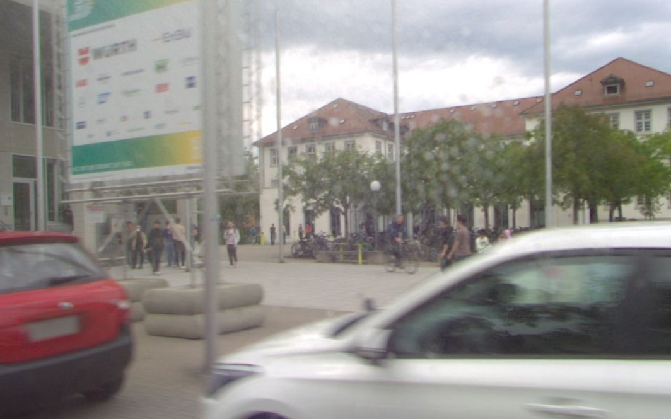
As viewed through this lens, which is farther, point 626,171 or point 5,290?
point 626,171

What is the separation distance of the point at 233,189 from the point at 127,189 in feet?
9.04

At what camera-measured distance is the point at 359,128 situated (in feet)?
219

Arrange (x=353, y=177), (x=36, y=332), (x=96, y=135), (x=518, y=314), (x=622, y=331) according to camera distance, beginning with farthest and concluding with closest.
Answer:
(x=353, y=177) → (x=96, y=135) → (x=36, y=332) → (x=518, y=314) → (x=622, y=331)

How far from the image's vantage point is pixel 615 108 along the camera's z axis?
53.6 m

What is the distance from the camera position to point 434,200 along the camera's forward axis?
32.0 metres

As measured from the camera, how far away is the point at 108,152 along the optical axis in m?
9.55

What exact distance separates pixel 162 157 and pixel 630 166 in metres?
19.1

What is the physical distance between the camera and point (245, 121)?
9046mm

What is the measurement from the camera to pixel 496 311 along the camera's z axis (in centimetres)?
360

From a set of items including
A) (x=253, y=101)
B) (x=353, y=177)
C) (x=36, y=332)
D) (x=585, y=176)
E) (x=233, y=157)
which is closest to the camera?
(x=36, y=332)

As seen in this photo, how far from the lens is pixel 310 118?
70.5 m

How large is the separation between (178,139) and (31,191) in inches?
877

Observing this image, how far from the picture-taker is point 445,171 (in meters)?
27.5

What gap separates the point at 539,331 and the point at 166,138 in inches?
261

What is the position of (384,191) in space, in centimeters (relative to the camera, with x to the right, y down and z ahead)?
(221, -77, 2807)

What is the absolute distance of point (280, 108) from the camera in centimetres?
2589

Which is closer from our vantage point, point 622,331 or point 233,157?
point 622,331

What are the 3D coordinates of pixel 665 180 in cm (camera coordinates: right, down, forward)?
(1572, -132, 2942)

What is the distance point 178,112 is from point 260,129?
3.86 feet

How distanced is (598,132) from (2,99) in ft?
80.4

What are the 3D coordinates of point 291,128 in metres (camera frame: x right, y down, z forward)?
(-5.22, -9.18, 73.52)

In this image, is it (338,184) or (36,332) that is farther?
(338,184)
